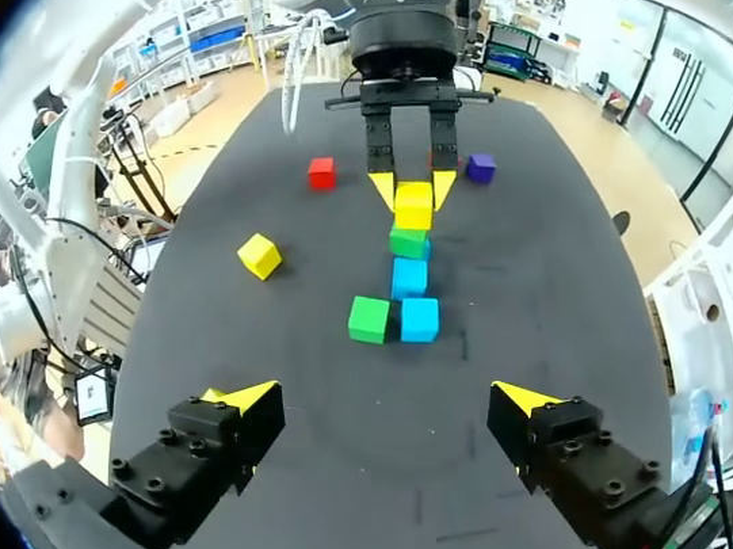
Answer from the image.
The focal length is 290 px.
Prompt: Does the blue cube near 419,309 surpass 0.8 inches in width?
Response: Yes.

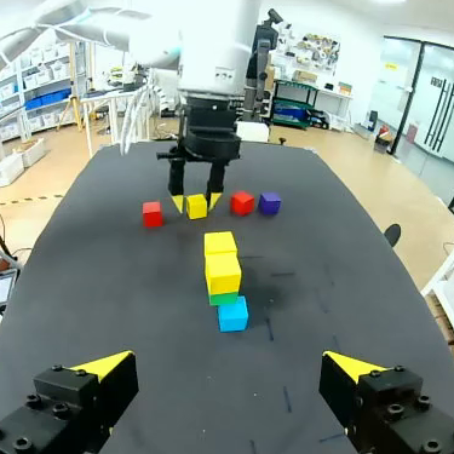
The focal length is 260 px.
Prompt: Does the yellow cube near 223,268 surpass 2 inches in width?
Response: No.

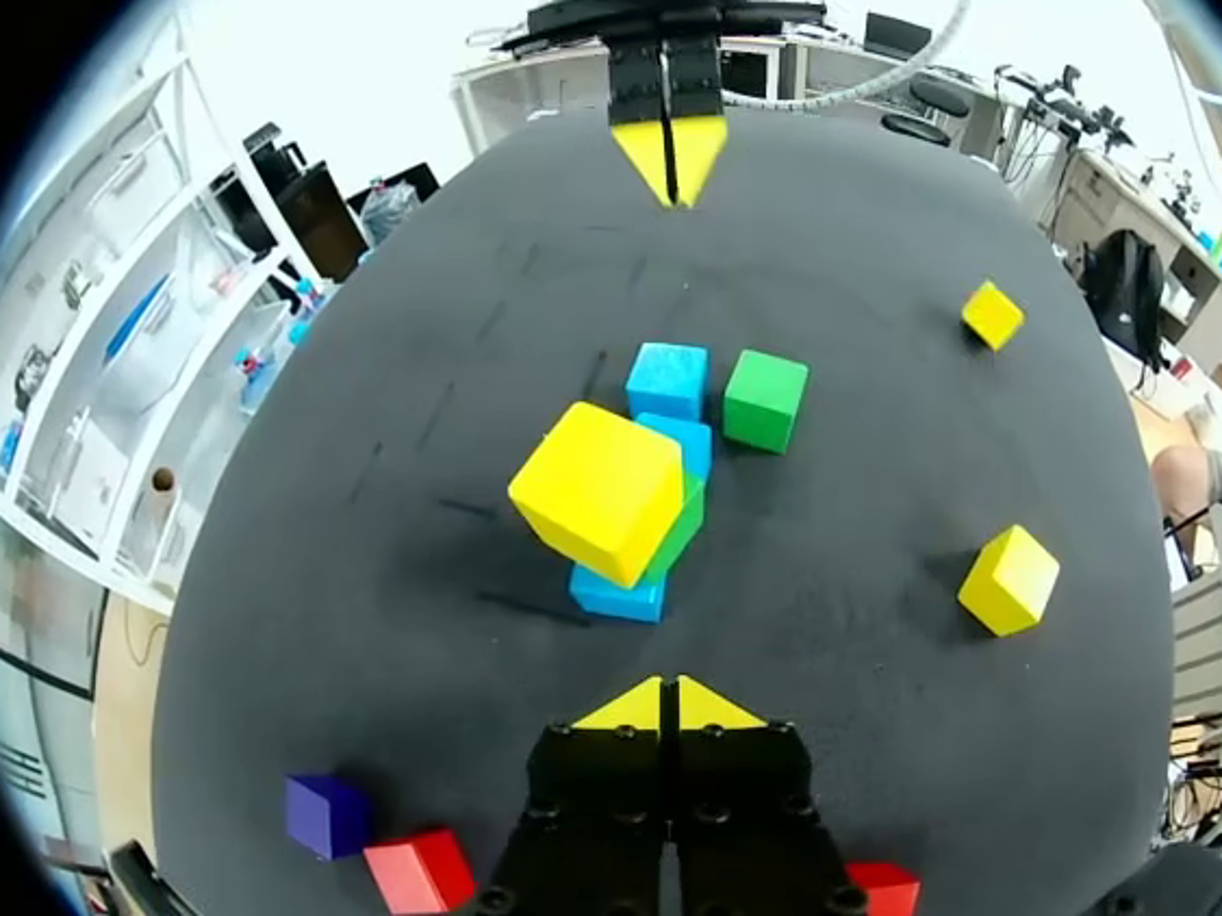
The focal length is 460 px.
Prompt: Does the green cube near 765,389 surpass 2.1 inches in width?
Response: No.

